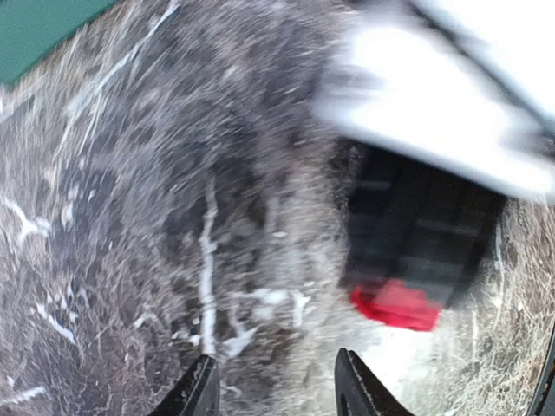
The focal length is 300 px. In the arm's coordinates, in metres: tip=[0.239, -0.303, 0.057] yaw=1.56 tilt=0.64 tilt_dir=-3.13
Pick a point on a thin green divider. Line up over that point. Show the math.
Thin green divider: pixel (53, 26)
Spot straight below the gripper: (277, 335)
Gap right in the picture ≈ -0.188 m
Gap up in the picture ≈ 0.228 m
Picture right, in the arm's axes = (cos(yaw), sin(yaw)) = (cos(1.56), sin(1.56)) = (0.011, 1.000)
Picture up, in the arm's axes = (-sin(yaw), cos(yaw)) = (-1.000, 0.011)
Move = gap right × picture right + gap up × picture up = -0.188 × (0.011, 1.000) + 0.228 × (-1.000, 0.011) = (-0.230, -0.185) m
Goal = tip + move = (0.239, -0.303) + (-0.230, -0.185) = (0.009, -0.488) m
Length of the move = √((-0.230)² + (-0.185)²) = 0.295 m
Lined up already (within 0.02 m)? 0.295 ≥ 0.02, so no
